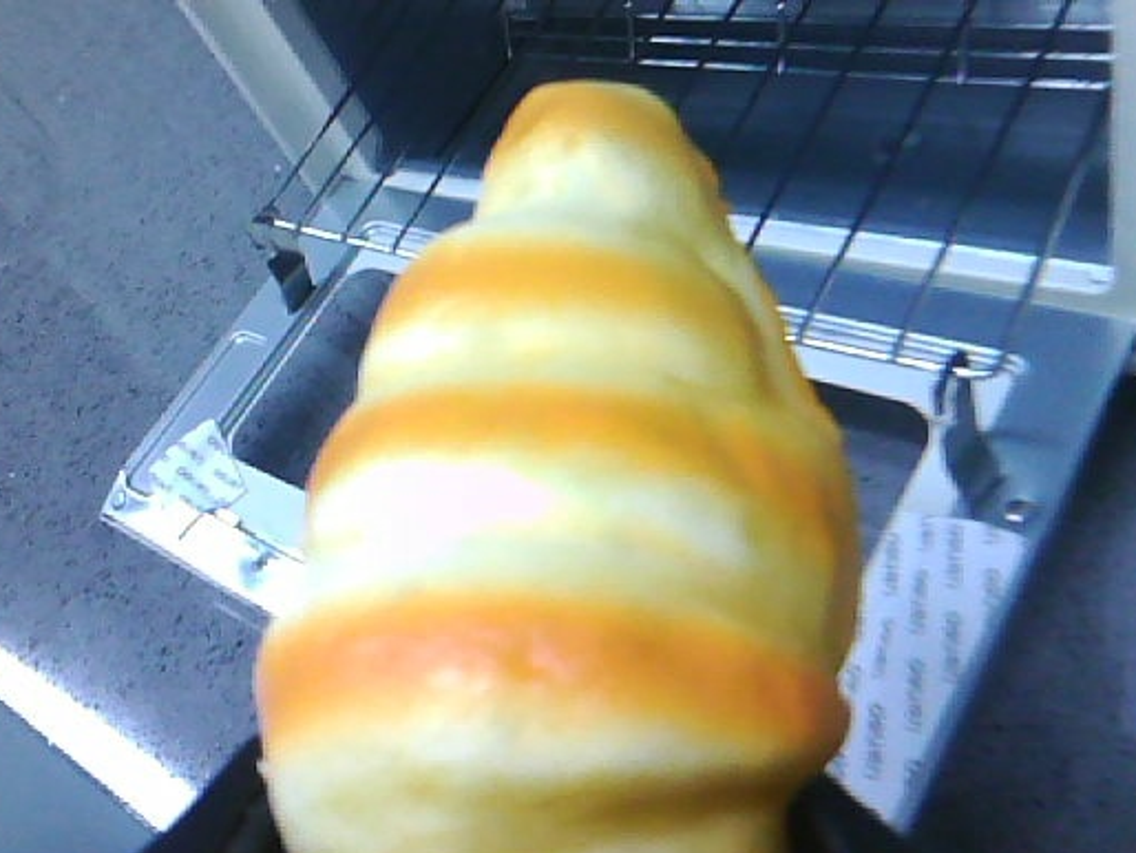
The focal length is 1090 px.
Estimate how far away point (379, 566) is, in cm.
9.4
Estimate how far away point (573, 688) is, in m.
0.084
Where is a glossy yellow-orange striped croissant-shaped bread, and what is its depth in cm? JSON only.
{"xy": [549, 683], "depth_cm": 8.4}
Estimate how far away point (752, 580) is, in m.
0.093
